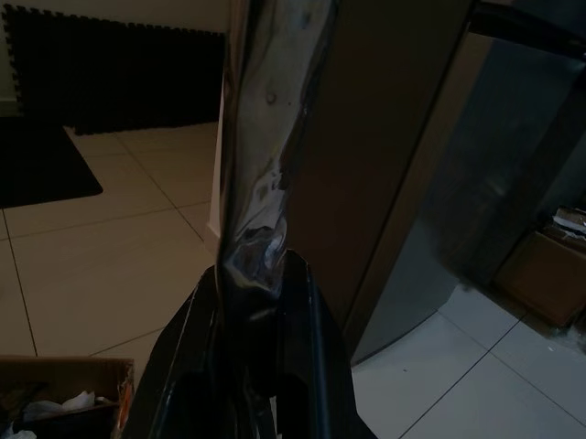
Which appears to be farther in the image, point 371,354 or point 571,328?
point 571,328

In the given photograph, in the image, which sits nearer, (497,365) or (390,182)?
(390,182)

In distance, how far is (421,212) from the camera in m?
0.684

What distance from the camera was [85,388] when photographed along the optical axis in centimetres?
64.7

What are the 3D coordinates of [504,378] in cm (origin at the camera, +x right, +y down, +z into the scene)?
(54.3, 43.0, 94.8)

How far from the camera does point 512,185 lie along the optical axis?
929 millimetres

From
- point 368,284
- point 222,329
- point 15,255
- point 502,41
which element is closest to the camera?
point 222,329

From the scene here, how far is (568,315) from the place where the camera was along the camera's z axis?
110.3 cm

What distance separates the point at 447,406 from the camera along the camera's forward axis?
84.8cm

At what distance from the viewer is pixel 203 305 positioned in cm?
7.4

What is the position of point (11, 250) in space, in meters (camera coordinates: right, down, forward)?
(-0.781, 0.102, 0.995)

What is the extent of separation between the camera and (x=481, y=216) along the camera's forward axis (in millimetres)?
905

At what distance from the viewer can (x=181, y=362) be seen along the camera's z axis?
0.063 metres

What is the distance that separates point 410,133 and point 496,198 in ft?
1.343

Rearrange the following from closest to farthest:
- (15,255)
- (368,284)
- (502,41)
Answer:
(502,41) → (368,284) → (15,255)

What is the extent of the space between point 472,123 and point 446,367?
0.641 metres

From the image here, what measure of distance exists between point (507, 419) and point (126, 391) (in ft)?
2.745

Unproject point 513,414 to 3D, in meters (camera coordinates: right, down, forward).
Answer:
(0.514, 0.479, 0.865)

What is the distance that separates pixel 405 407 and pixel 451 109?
655mm

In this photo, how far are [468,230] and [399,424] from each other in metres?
0.476

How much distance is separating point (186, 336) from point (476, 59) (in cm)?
61.4

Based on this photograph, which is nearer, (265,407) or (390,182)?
(265,407)

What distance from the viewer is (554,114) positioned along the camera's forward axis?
87.0cm
